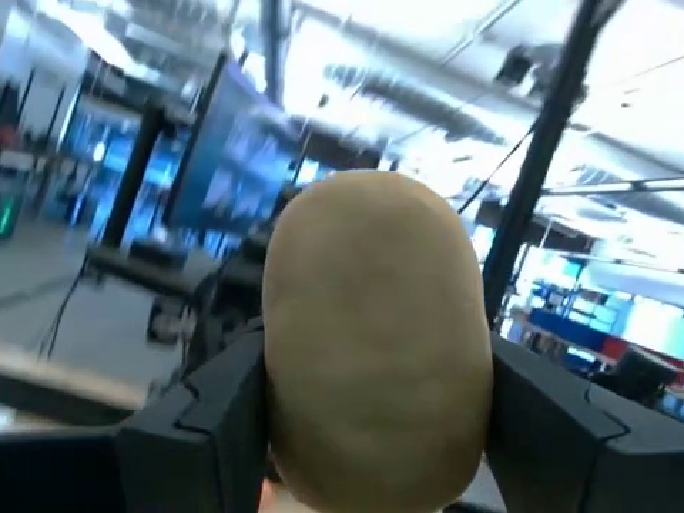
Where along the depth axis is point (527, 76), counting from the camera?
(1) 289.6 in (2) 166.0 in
2
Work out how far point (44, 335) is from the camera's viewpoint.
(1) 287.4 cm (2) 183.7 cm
1
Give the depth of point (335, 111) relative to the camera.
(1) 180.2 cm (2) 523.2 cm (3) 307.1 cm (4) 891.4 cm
2
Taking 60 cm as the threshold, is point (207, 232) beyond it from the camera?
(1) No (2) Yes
2
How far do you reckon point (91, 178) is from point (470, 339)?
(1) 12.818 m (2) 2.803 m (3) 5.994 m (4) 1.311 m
3
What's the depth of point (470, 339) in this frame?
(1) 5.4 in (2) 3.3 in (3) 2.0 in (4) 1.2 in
2
